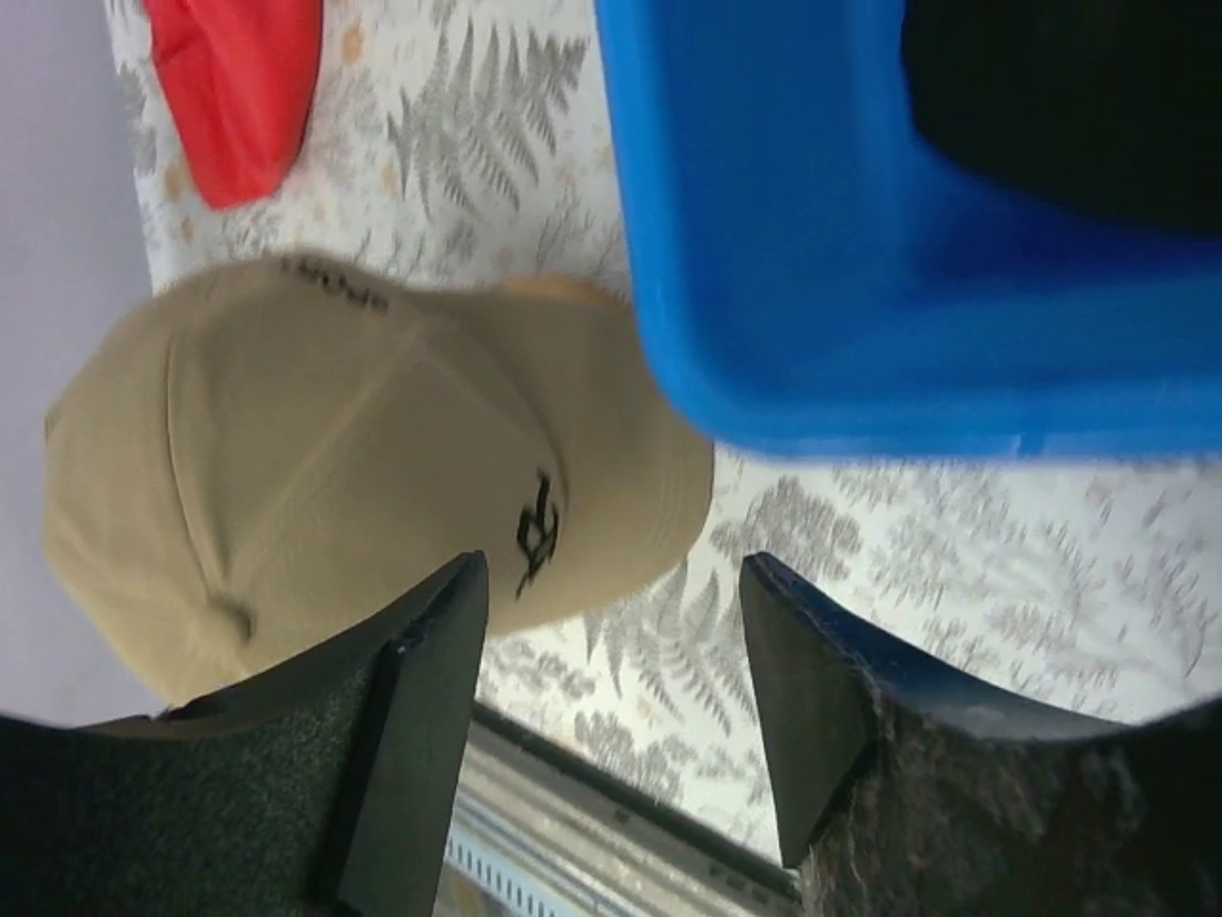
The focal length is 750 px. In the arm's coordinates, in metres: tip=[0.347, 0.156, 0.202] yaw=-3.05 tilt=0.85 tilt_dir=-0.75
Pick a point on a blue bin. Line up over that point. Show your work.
Blue bin: at (850, 297)
Where the gripper would land: (915, 406)
Error right in the image ≈ -0.012 m
Error up in the image ≈ 0.044 m
Image right, in the arm's axes = (cos(yaw), sin(yaw)) = (cos(-3.05), sin(-3.05)) = (-0.996, -0.091)
Image up, in the arm's axes = (-sin(yaw), cos(yaw)) = (0.091, -0.996)
Move = error right × image right + error up × image up = -0.012 × (-0.996, -0.091) + 0.044 × (0.091, -0.996) = (0.016, -0.043) m
Target = tip + move = (0.347, 0.156) + (0.016, -0.043) = (0.363, 0.113) m
Distance to move = √(0.016² + (-0.043)²) = 0.046 m
Lined up already (within 0.02 m)? 0.046 ≥ 0.02, so no
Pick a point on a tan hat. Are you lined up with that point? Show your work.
Tan hat: at (298, 430)
Where the gripper would land: (915, 406)
Error right in the image ≈ -0.128 m
Error up in the image ≈ 0.008 m (measured in the arm's xy plane; from this camera angle, the point appears below the landing spot)
Image right, in the arm's axes = (cos(yaw), sin(yaw)) = (cos(-3.05), sin(-3.05)) = (-0.996, -0.091)
Image up, in the arm's axes = (-sin(yaw), cos(yaw)) = (0.091, -0.996)
Move = error right × image right + error up × image up = -0.128 × (-0.996, -0.091) + 0.008 × (0.091, -0.996) = (0.128, 0.004) m
Target = tip + move = (0.347, 0.156) + (0.128, 0.004) = (0.475, 0.160) m
Distance to move = √(0.128² + 0.004²) = 0.128 m
Lined up (within 0.02 m)? 0.128 ≥ 0.02, so no
